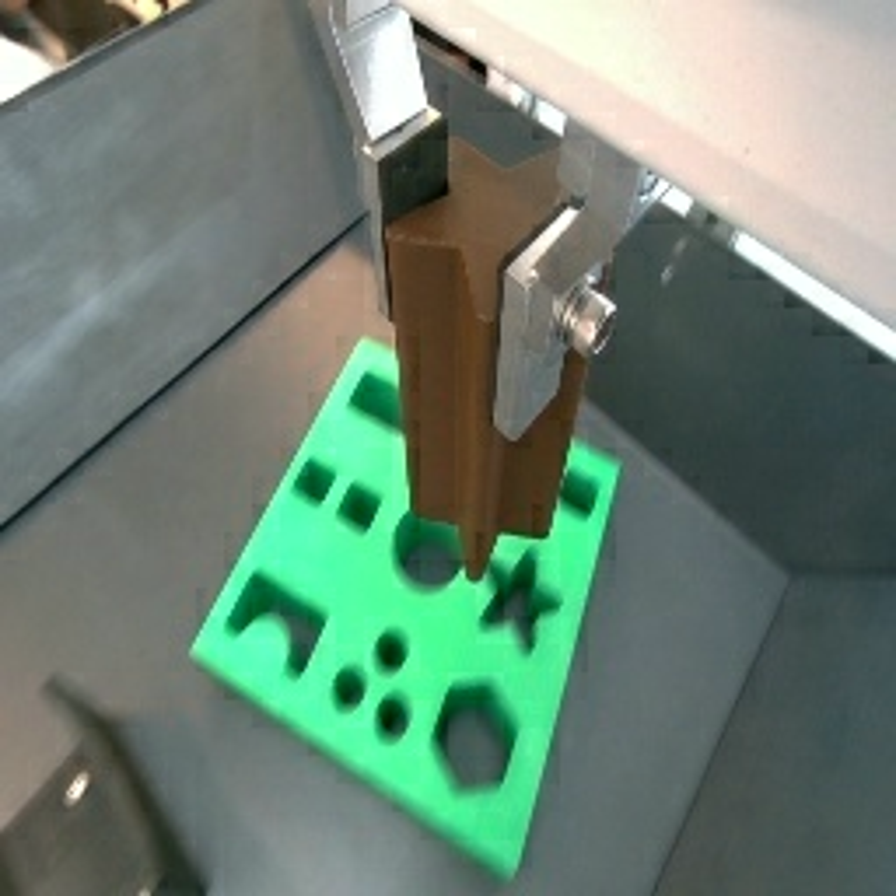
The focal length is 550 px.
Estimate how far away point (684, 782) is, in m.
0.375
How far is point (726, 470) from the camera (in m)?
0.439
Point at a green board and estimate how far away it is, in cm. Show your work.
Position in the image: (351, 621)
Edges: (264, 521), (564, 671)
Size in pixels = √((564 − 264)² + (671 − 521)²) = 335 px
True size ≈ 22.5 cm
Depth = focal length × true size / size in pixels = 550 × 22.5 / 335 = 36.9 cm
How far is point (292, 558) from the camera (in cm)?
38.8
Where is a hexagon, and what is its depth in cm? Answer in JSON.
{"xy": [474, 729], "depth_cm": 38.5}
